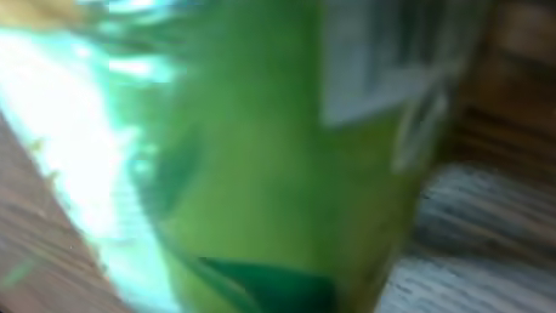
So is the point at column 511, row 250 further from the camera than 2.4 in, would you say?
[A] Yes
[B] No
A
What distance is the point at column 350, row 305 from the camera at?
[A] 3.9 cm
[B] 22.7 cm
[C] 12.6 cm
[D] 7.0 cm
D
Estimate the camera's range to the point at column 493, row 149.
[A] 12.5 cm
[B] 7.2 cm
B
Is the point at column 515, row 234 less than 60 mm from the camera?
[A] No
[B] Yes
A
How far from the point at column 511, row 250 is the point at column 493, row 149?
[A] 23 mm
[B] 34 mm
A
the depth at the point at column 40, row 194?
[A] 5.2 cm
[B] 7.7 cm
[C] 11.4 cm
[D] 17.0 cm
D
